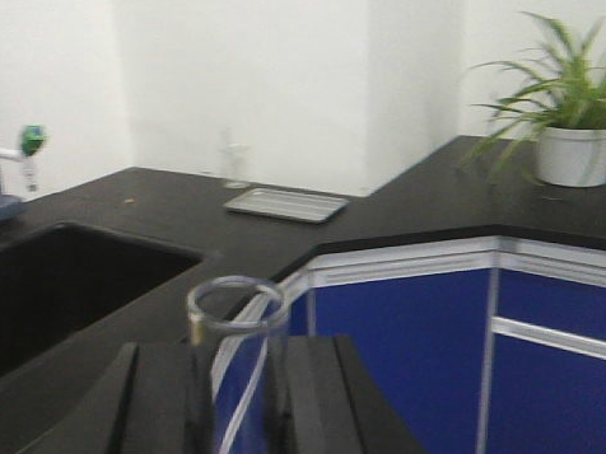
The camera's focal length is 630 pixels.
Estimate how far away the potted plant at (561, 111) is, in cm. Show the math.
Physical size ≈ 34.0 cm
Edge pixels: (560, 184), (563, 23)
Size in pixels = √((563 − 560)² + (184 − 23)²) = 161 px
Distance from the camera = focal length × physical size ÷ size in pixels = 630 × 34.0 ÷ 161 = 133.0 cm
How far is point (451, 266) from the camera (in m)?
1.227
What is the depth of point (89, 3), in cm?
154.2
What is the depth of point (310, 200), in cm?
134.8
